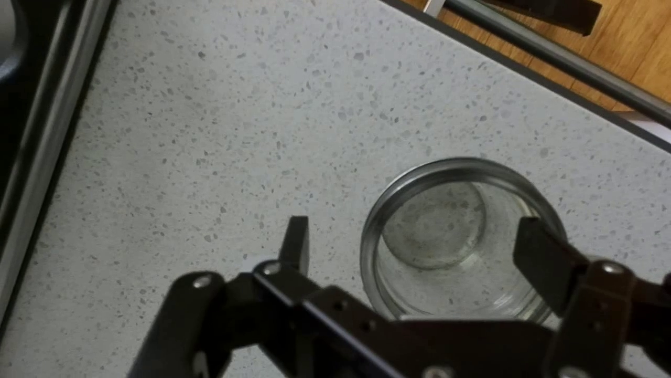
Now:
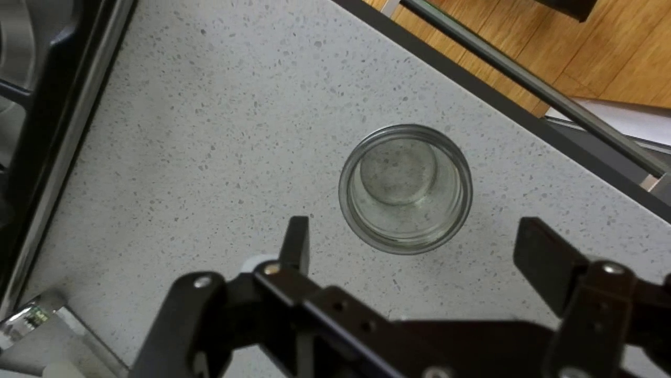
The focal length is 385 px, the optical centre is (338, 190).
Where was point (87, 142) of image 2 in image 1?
[50, 218]
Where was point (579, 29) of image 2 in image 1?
[582, 43]
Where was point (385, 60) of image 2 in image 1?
[452, 69]
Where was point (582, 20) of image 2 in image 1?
[586, 33]
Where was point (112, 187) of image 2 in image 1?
[88, 276]
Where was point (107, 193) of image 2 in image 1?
[81, 285]
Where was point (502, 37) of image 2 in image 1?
hidden
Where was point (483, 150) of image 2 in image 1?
[595, 178]
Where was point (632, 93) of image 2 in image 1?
hidden
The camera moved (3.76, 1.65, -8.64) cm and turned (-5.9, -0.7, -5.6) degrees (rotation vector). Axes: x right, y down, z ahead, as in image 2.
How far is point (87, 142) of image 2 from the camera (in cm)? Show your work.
Match in image 1: (50, 218)
Lens distortion: small
Without the rotation = (50, 218) rotated by (5.9, 0.7, 5.6) degrees = (57, 150)
Parallax in x = 57 - 87 = -30 px
Pixels from centre = 57 - 338 = -281 px
Depth = (focal length × move right - pixels from centre × move ahead) / parallax = (385 × 3.76 - (-281) × (-8.64)) / (-30) = (1447.6 - 2427.84) / (-30) = -980.24 / (-30) = 32.7 cm
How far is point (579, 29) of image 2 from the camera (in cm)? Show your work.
Match in image 1: (582, 43)
Lens distortion: small
Without the rotation = (582, 43) rotated by (5.9, 0.7, 5.6) degrees = (615, 21)
Parallax in x = 615 - 579 = 36 px
Pixels from centre = 615 - 338 = 277 px
Depth = (focal length × move right - pixels from centre × move ahead) / parallax = (385 × 3.76 - 277 × (-8.64)) / 36 = (1447.6 - (-2393.28)) / 36 = 3840.88 / 36 = 106.7 cm
